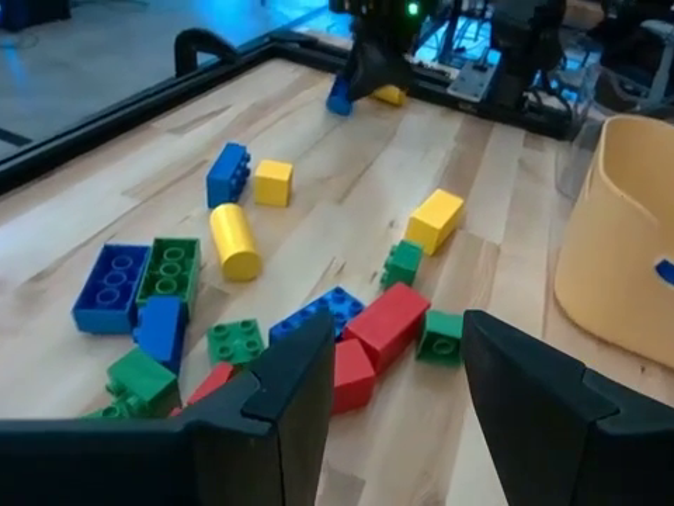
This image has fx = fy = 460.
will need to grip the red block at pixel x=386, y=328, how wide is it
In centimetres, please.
I'd put it at 3.7cm.
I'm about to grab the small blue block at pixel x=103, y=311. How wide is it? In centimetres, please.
About 3.1cm across.
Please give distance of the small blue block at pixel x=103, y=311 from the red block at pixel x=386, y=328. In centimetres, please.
I get 17.5cm.
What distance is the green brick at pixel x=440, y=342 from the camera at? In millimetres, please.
The camera is 304mm from the green brick at pixel x=440, y=342.
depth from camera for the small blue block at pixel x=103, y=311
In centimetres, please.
Close to 27.5cm.
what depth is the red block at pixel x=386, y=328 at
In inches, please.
It's roughly 11.6in from the lens.
